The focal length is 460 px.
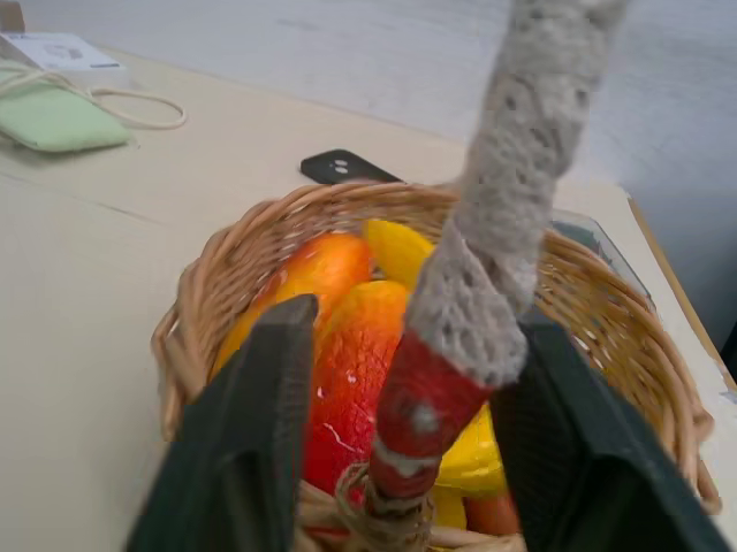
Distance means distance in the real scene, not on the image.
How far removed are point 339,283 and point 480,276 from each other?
162 millimetres

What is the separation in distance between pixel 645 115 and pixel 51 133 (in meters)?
0.741

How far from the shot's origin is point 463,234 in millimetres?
66

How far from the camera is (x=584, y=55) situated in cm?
6.7

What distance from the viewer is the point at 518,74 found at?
0.224ft

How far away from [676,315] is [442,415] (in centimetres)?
44.4

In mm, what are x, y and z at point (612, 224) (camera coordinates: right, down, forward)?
(320, -65, 578)

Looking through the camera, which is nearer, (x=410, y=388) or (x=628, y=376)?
(x=410, y=388)

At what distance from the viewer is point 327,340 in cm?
18.1

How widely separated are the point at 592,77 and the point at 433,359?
50 millimetres

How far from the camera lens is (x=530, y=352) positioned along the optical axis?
72mm

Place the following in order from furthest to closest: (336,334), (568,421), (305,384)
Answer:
(336,334) → (305,384) → (568,421)

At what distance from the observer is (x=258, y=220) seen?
0.216 m

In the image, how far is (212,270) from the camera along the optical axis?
18.6 centimetres

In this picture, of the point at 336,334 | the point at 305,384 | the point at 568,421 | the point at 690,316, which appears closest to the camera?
the point at 568,421

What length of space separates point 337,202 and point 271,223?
0.046 m

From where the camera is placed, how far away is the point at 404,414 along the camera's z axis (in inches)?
2.77

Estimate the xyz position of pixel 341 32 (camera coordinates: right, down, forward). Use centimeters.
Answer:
(-3.1, -36.2, 67.2)

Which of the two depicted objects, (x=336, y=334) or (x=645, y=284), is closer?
(x=336, y=334)

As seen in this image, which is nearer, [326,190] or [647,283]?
[326,190]

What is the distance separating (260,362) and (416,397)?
0.96 inches

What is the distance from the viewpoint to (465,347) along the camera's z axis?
2.48 inches

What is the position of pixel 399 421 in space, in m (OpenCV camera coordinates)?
(0.006, 0.023, 0.072)
